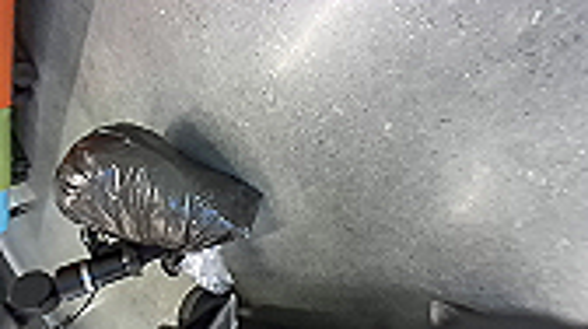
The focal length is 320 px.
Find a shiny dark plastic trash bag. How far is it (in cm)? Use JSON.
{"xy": [148, 197], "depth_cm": 49.9}
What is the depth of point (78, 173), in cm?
49.2
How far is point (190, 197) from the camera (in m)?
0.508
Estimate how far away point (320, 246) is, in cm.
54.3
